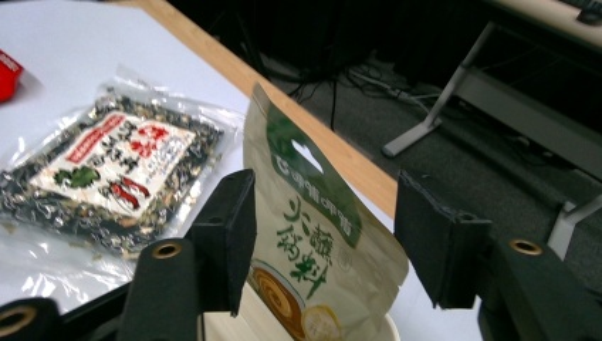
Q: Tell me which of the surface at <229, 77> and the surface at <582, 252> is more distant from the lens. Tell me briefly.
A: Looks like the surface at <582, 252>.
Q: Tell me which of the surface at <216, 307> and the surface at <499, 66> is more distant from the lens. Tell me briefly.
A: Looks like the surface at <499, 66>.
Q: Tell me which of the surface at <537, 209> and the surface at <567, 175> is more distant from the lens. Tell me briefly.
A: Looks like the surface at <567, 175>.
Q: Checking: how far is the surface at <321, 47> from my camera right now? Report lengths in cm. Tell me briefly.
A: Somewhere near 159 cm.
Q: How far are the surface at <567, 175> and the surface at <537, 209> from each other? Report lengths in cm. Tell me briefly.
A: Close to 45 cm.
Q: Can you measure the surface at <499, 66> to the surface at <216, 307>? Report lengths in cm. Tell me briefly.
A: Close to 187 cm.
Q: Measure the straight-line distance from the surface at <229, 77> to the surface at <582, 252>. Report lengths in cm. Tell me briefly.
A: Roughly 163 cm.
